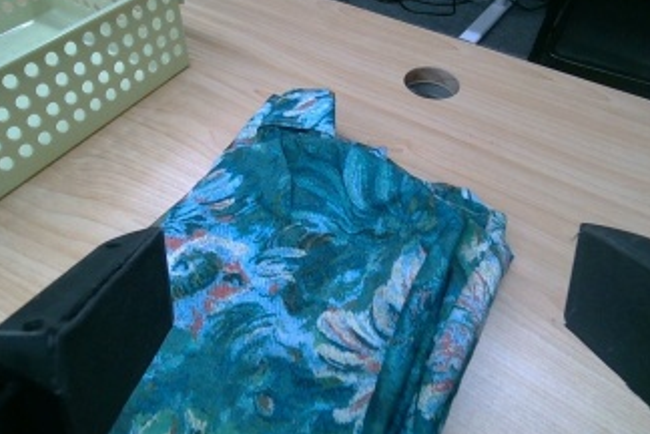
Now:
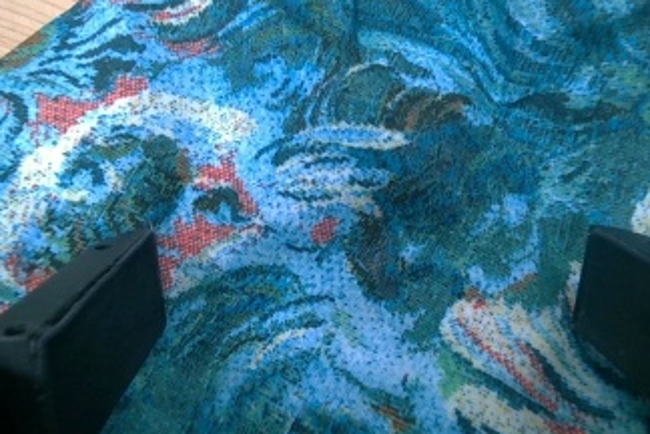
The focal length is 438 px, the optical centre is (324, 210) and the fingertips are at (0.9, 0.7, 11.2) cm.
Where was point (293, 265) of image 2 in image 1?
[261, 302]
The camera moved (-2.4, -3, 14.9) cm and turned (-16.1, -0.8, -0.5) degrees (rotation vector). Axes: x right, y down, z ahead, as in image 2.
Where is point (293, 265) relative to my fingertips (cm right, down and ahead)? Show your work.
Match in image 1: (261, 302)
Lens distortion: small
Without the rotation = (261, 302) rotated by (16.1, 0.8, 0.5) degrees = (268, 177)
Parallax in y = 177 - 265 = -88 px
Pixels from centre = 177 - 210 = -33 px
Depth = (focal length · move down - pixels from centre · move ahead) / parallax = (438 · (-3) - (-33) · 14.9) / (-88) = (-1314 - (-491.7)) / (-88) = -822.3 / (-88) = 9.3 cm
Right of the camera = (x - centre x) · depth / focal length = (293 - 324) · 9.3 / 438 = -0.7 cm
Down from the camera = (y - centre y) · depth / focal length = (265 - 210) · 9.3 / 438 = 1.2 cm
Offset = (right, down, depth) - fingertips = (-0.7, 1.2, 9.3) - (0.9, 0.7, 11.2) = (-1.6, 0.5, -1.9) cm
Is that point where the fingertips would close? yes
